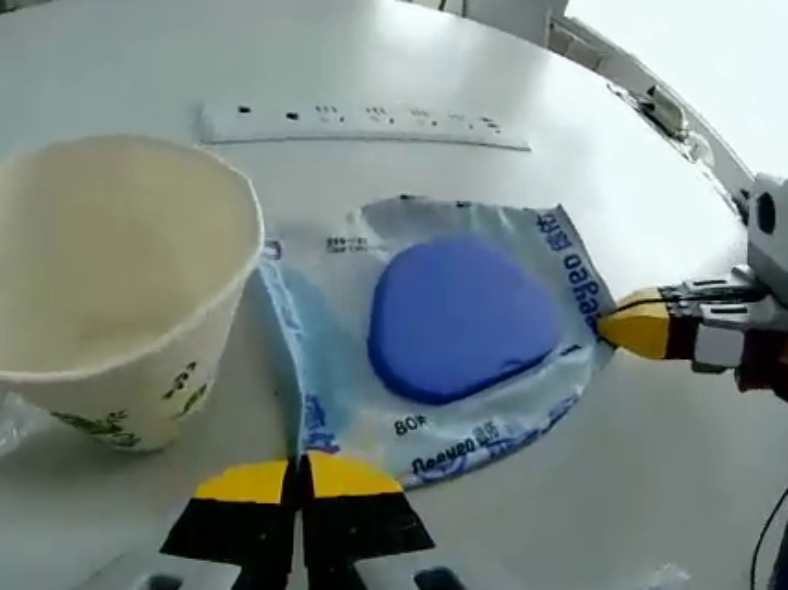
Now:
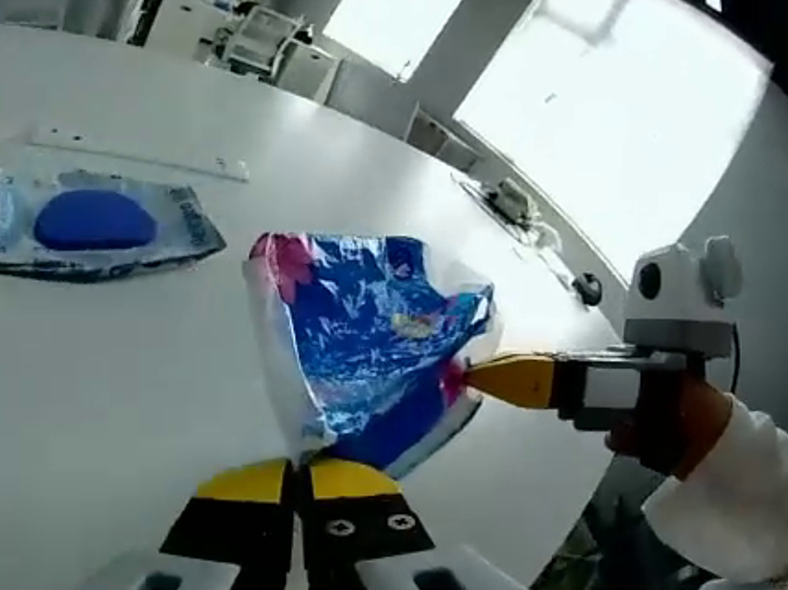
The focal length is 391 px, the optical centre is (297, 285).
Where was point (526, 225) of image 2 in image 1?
[682, 138]
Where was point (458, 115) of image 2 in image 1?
[569, 12]
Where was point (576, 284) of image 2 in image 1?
[735, 201]
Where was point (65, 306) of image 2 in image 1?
[499, 513]
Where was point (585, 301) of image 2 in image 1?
[743, 218]
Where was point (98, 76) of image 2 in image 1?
[236, 19]
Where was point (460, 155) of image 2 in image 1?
[587, 55]
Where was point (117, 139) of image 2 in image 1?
[346, 106]
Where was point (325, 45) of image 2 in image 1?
out of view
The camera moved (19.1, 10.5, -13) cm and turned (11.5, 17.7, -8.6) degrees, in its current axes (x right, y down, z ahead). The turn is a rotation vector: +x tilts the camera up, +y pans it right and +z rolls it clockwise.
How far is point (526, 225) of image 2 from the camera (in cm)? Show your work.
Same point in image 1: (682, 138)
Lens distortion: too large to triangulate
Depth ~ 143.2 cm
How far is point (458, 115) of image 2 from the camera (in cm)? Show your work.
Same point in image 1: (569, 12)
Lens distortion: too large to triangulate
Depth ~ 249.8 cm
